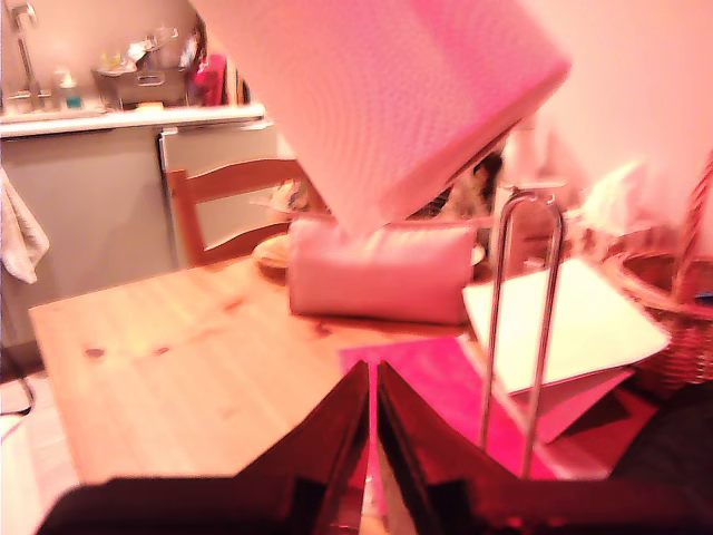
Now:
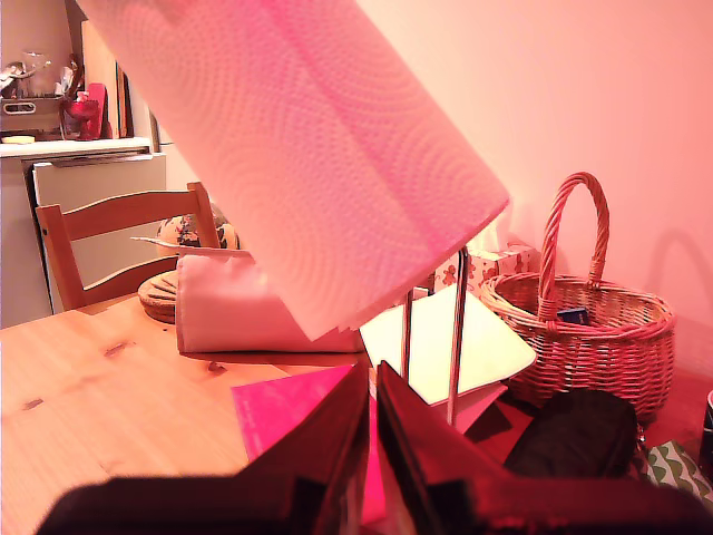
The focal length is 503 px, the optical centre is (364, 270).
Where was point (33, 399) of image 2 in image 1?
[162, 346]
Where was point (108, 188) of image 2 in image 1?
[226, 155]
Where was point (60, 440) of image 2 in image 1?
[185, 385]
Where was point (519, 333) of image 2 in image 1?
[647, 317]
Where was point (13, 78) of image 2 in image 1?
[146, 52]
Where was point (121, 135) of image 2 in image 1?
[239, 104]
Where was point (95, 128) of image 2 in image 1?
[215, 98]
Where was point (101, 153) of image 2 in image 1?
[221, 122]
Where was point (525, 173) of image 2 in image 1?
[662, 139]
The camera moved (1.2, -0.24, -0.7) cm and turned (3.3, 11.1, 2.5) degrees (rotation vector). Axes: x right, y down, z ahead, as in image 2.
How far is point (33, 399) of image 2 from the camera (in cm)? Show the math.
Same point in image 1: (162, 346)
Lens distortion: small
Corrected for the turn = (162, 346) rotated by (-3.3, -11.1, -2.5) degrees = (39, 398)
Parallax in x = 39 - 33 = 6 px, too small to triangulate
Depth ≈ 59.2 cm
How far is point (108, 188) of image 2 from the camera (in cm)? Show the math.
Same point in image 1: (226, 155)
Lens distortion: small
Corrected for the turn = (226, 155) rotated by (-3.3, -11.1, -2.5) degrees = (111, 186)
Parallax in x = 111 - 108 = 3 px, too small to triangulate
Depth ≈ 176.8 cm
